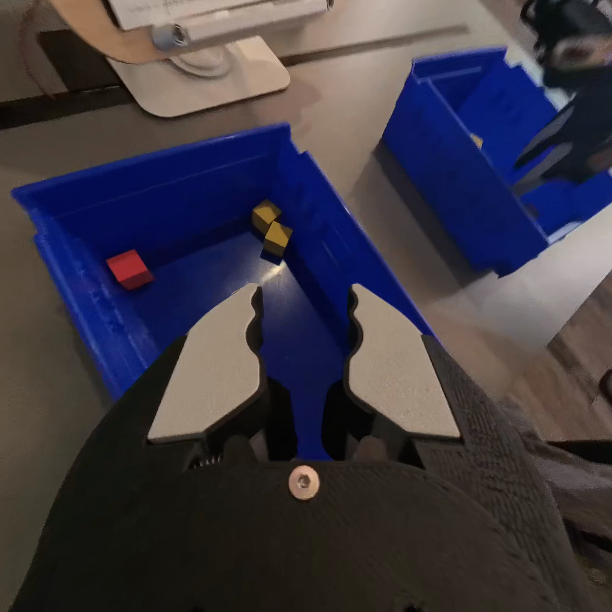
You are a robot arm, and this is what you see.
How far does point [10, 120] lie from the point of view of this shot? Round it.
11 in

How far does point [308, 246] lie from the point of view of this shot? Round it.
12 in

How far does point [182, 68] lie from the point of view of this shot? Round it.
13 in

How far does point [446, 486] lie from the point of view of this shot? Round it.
2 in

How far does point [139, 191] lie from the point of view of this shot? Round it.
8 in

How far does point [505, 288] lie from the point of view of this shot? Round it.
15 in

